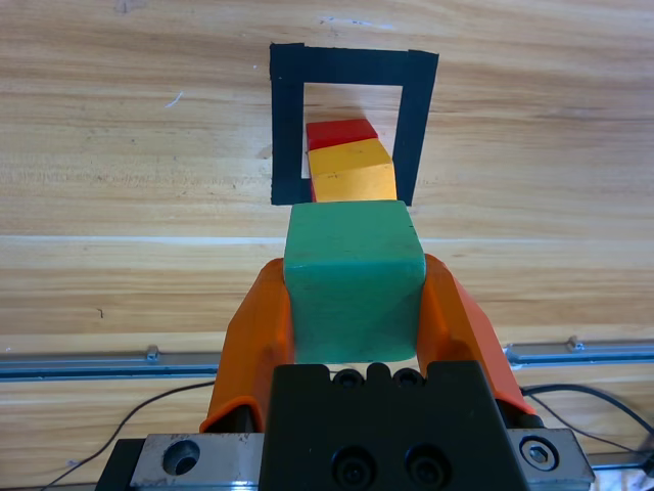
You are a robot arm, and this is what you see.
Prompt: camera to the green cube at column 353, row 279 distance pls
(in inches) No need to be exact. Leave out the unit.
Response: 5

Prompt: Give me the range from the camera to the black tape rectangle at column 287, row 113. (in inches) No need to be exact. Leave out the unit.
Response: 10

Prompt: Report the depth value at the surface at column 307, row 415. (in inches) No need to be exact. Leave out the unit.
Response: 3

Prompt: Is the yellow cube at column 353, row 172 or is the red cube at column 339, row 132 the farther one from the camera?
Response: red cube

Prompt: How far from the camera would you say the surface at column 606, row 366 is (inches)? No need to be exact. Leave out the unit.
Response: 16

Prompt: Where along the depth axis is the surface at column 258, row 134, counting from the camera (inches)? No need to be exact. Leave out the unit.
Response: 10

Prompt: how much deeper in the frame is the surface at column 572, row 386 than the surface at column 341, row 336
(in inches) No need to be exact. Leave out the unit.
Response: 12

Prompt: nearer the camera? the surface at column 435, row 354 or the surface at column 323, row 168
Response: surface at column 435, row 354

